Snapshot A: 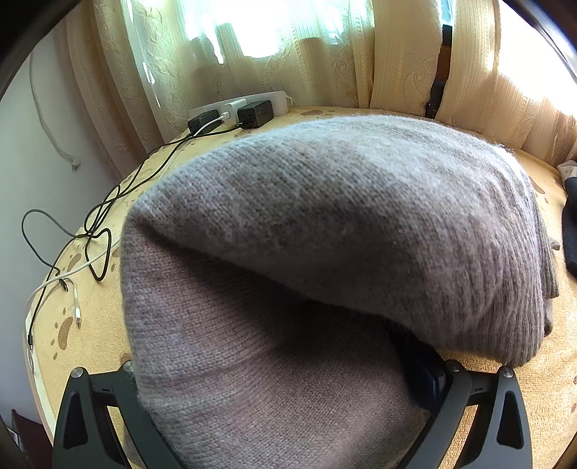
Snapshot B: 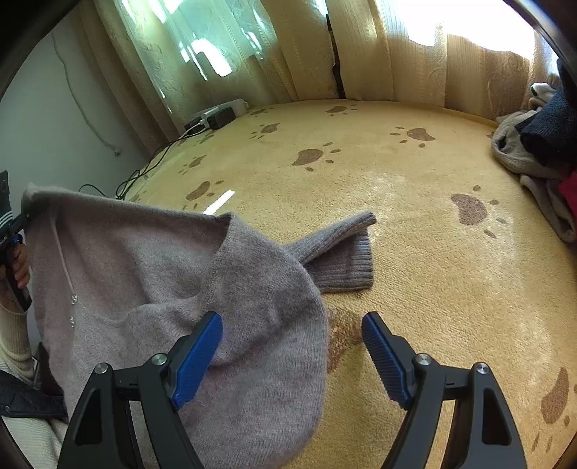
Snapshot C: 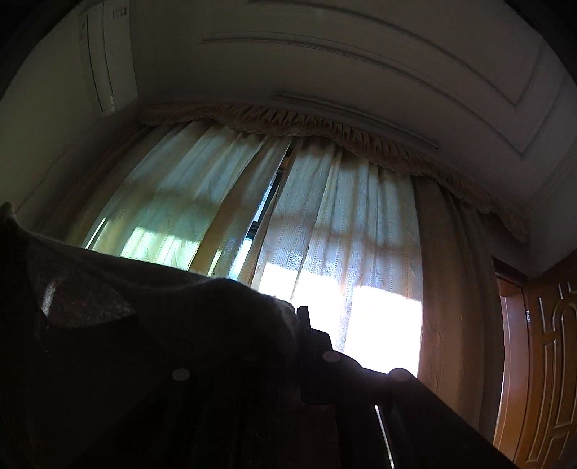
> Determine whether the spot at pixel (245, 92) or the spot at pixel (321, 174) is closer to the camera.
The spot at pixel (321, 174).
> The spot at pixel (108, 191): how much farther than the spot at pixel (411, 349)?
Approximately 13.4cm.
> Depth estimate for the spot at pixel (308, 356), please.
Approximately 8.2cm.
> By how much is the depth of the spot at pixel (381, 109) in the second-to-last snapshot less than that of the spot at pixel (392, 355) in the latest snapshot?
30.8cm.
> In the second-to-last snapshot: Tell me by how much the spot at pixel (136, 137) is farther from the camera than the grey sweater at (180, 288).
Approximately 74.5cm.
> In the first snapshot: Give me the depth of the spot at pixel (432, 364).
Approximately 6.3cm.
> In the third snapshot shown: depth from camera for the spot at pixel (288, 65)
Approximately 94.7cm.
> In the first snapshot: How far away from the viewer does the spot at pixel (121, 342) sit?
Approximately 12.8cm.
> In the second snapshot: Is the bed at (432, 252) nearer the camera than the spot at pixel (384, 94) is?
Yes.
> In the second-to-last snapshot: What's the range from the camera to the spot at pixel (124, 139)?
Approximately 83.9cm.
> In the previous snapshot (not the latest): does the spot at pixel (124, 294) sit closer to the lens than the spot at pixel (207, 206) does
Yes.
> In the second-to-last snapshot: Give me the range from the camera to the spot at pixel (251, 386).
Approximately 11.1cm.
